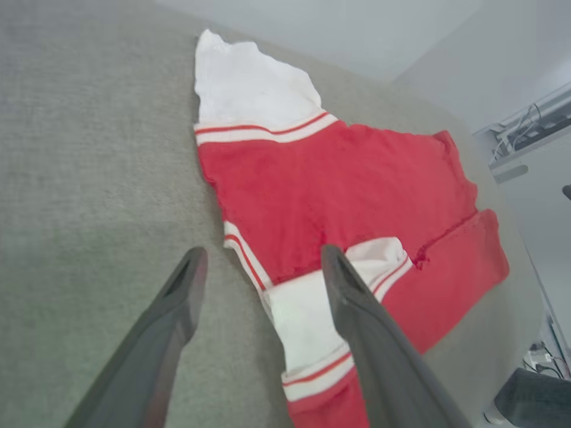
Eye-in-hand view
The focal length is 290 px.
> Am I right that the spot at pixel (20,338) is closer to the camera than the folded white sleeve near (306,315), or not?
Yes
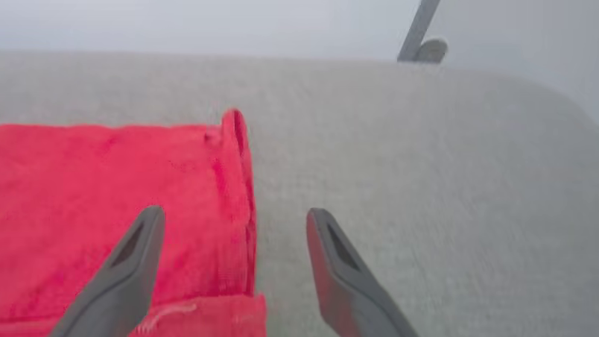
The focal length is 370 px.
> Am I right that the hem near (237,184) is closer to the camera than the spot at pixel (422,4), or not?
Yes
